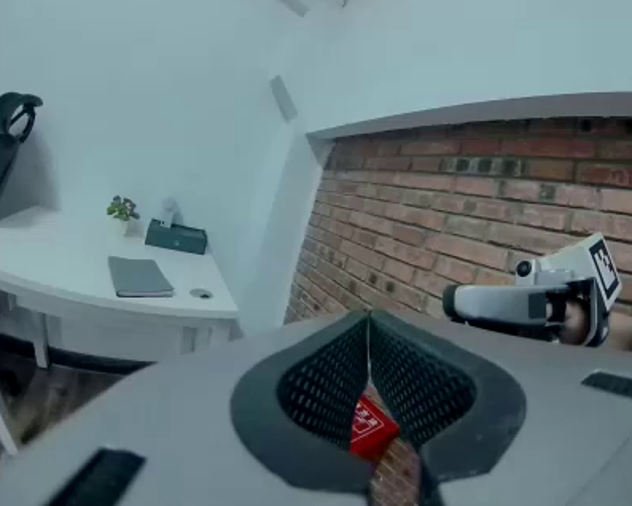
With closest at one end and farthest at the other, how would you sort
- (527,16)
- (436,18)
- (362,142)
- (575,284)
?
(575,284) < (527,16) < (436,18) < (362,142)

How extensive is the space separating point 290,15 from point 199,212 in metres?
1.133

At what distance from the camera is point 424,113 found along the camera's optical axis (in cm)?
52.8

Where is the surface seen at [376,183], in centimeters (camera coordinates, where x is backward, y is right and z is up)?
(-82.1, 21.6, 24.7)

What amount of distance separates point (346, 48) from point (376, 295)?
1091 millimetres

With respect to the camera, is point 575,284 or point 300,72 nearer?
point 575,284

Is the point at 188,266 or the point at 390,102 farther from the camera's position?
the point at 188,266

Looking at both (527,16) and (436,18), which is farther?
(436,18)

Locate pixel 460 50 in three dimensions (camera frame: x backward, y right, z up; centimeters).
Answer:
(-40.1, 36.3, 51.5)

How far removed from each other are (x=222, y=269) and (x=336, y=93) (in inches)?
38.76

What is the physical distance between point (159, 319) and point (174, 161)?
0.693 m

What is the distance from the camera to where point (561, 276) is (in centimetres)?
15.3

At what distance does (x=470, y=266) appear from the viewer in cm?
51.9

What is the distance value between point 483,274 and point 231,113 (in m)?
1.169

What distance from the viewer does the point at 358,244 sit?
2.839 feet

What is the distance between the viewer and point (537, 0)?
20.6 centimetres

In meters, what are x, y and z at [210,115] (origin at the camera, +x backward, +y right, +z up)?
(-0.949, -0.499, 0.589)

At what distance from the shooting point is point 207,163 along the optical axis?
3.342 ft

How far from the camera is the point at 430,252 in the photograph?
61.9 cm

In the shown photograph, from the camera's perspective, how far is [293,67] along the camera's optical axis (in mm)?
924

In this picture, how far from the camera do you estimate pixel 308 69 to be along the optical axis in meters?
0.955

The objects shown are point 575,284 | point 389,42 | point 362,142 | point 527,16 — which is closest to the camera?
point 575,284

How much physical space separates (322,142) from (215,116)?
519 millimetres
